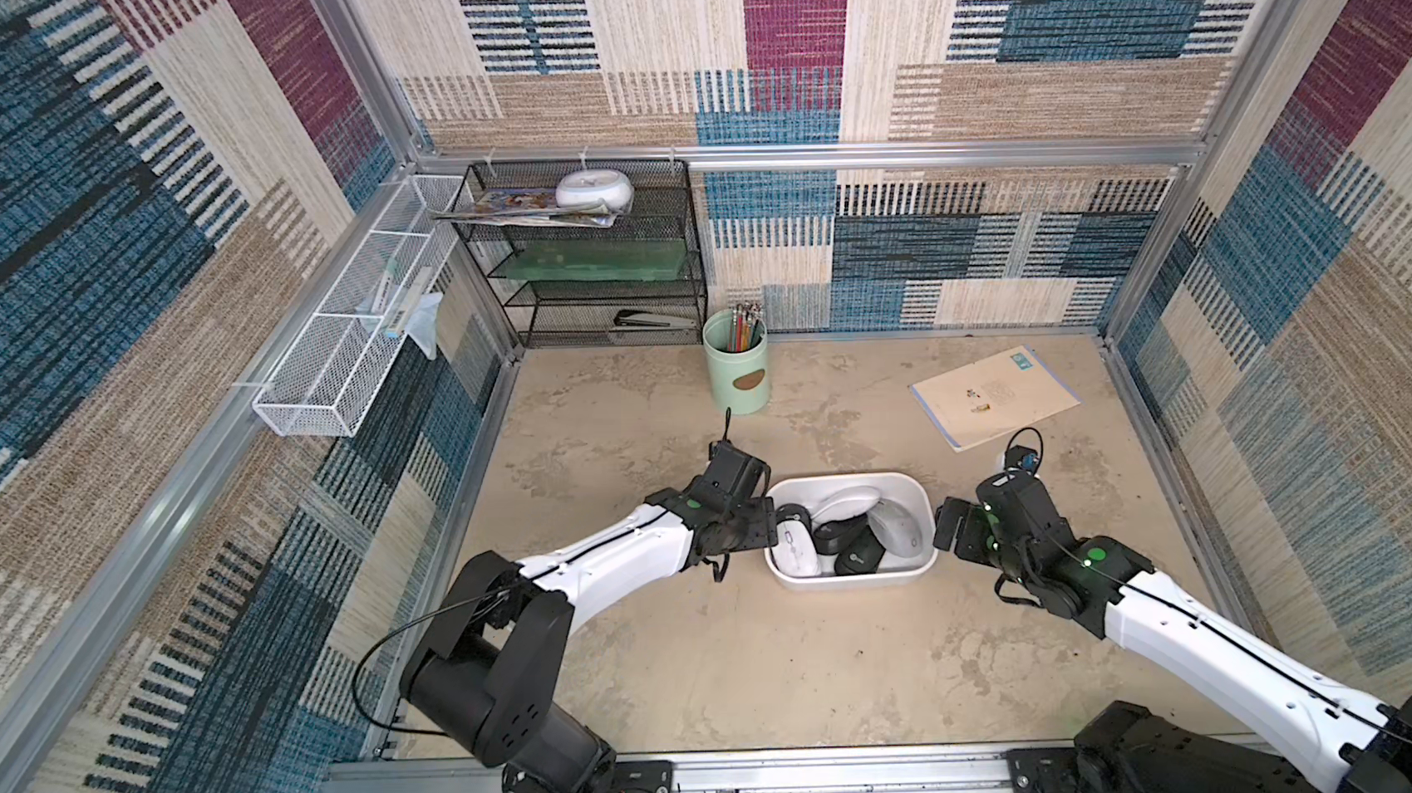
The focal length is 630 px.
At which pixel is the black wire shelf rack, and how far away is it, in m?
(591, 252), 1.096 m
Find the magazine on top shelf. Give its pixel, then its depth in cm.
(495, 205), 92.9 cm
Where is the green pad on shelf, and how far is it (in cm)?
(529, 261), 100.7 cm
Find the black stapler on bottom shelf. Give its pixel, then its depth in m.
(627, 318), 1.117 m
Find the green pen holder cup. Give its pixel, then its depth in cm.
(737, 345), 103.3 cm
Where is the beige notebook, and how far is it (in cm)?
(974, 404), 112.2 cm
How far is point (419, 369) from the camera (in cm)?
97.6
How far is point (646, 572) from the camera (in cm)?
58.0
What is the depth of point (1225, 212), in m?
0.947
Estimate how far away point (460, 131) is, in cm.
92.8
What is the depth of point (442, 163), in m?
0.939
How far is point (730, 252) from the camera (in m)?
1.122
